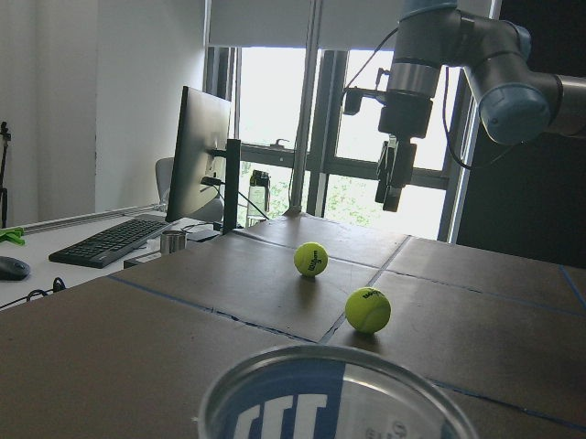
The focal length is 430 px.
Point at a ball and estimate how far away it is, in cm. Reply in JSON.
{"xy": [367, 310], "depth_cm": 60.7}
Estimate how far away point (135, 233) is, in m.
1.298
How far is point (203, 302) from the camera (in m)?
0.679
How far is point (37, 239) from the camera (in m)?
1.205
